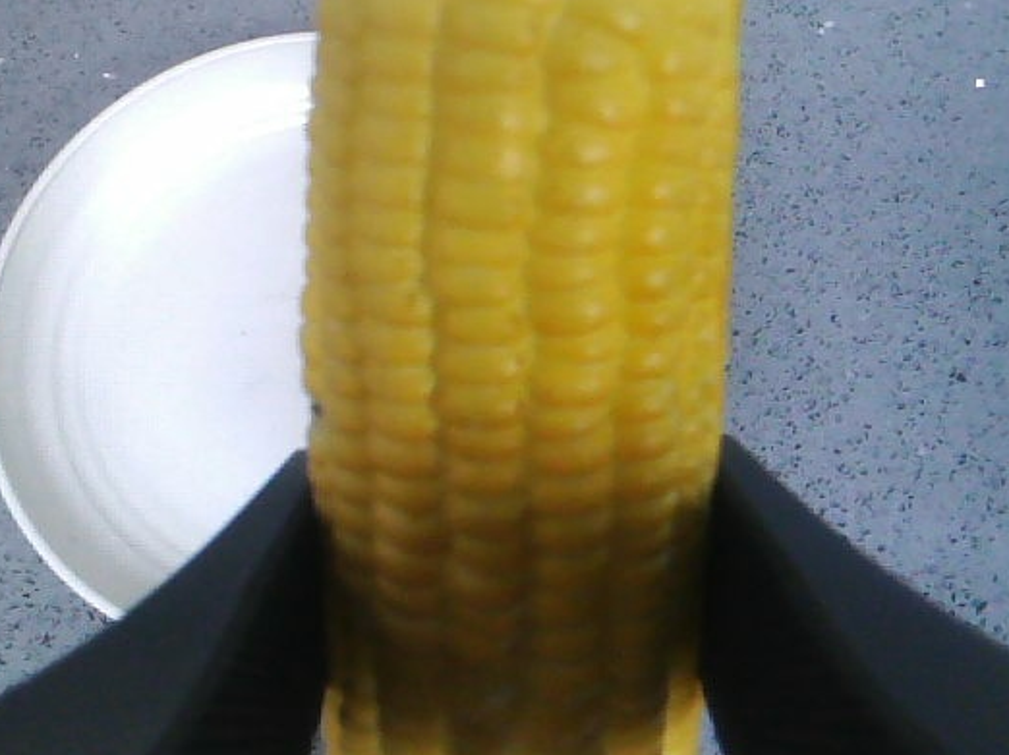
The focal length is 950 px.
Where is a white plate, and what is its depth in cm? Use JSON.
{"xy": [142, 402], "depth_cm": 30.3}
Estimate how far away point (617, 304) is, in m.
0.091
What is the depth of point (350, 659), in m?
0.072
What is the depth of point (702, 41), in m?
0.091
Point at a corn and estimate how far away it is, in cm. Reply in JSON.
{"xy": [524, 128], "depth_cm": 8.7}
